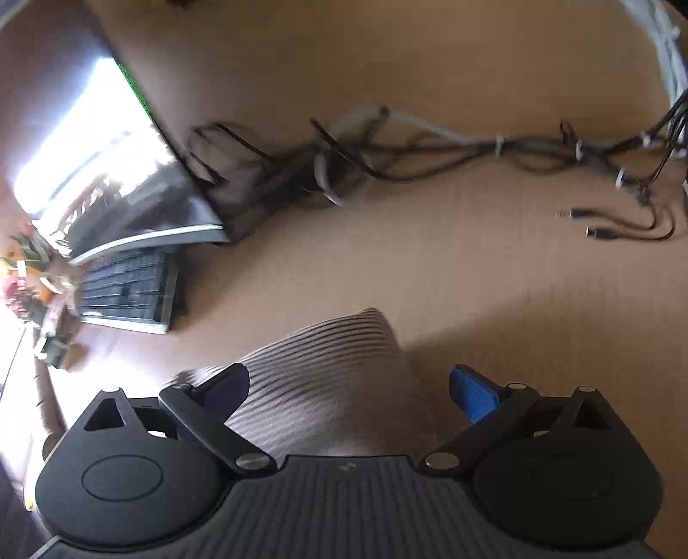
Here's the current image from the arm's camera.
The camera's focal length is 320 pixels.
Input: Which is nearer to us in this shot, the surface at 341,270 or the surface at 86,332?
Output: surface at 341,270
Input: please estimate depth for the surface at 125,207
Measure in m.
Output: 0.269
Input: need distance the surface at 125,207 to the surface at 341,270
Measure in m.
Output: 0.245
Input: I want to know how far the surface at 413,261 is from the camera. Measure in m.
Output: 0.248
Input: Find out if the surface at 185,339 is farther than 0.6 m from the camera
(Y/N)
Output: N
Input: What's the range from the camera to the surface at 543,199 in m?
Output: 0.222
